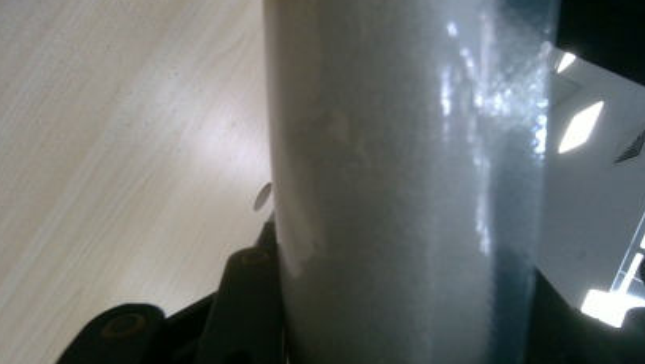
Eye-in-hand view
Of the two, the spot at (176, 299) and the bag at pixel (403, 187), the farther is the spot at (176, 299).
In camera coordinates, the spot at (279, 322) has a depth of six centimetres.
The spot at (116, 138) has a depth from the camera of twenty-one centimetres.
In camera coordinates, the spot at (108, 45) has a depth of eighteen centimetres.
The distance between the camera and the spot at (91, 133) comes out to twenty centimetres.
The segment joining the bag at pixel (403, 187) and the spot at (279, 322) has a length of three centimetres.
From the spot at (108, 45) to the spot at (116, 138) it is six centimetres.
In the real scene, the spot at (176, 299) and the spot at (91, 133) are separated by twenty-eight centimetres, point to point.
